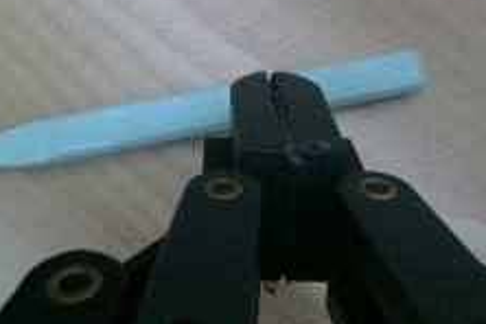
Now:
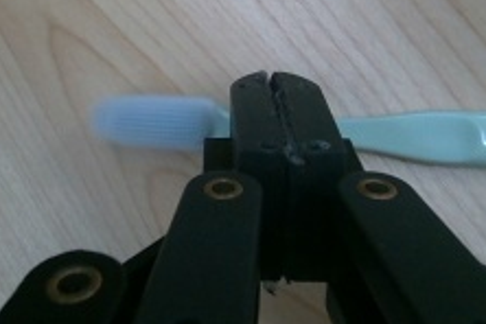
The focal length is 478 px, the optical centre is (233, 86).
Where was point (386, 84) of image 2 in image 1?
[1, 100]
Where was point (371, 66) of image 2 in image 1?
out of view
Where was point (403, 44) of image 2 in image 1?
[14, 65]
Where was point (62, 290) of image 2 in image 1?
on the gripper
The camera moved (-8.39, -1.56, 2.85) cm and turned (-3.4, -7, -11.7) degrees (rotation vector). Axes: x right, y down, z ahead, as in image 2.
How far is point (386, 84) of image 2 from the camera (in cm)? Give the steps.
Same point in image 1: (1, 100)
Lens distortion: small
With the camera's turn undone = (1, 100) rotated by (3.4, 7, 11.7) degrees = (73, 32)
Disparity in x = 73 - 386 = -313 px
Pixels from centre = 73 - 233 = -160 px
Depth = (focal length × move right - pixels from centre × move ahead) / disparity = (478 × (-8.39) - (-160) × 2.85) / (-313) = (-4010.42 - (-456)) / (-313) = -3554.42 / (-313) = 11.4 cm
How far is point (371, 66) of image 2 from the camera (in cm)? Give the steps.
Same point in image 1: out of view, so can't triangulate
Depth ≈ 11.4 cm
